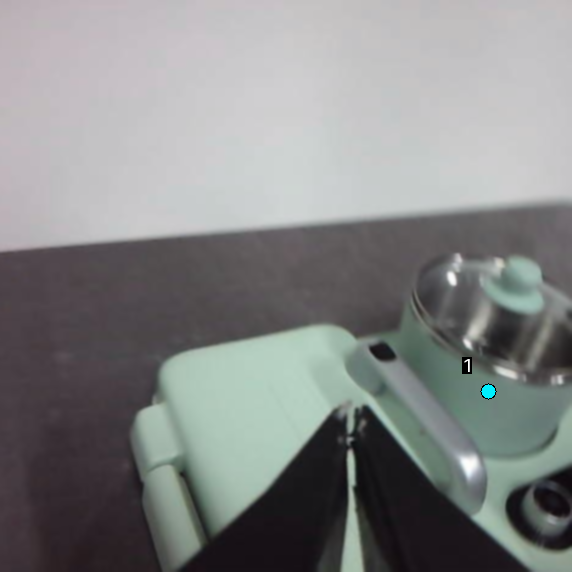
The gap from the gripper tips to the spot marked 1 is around 29.3 cm.
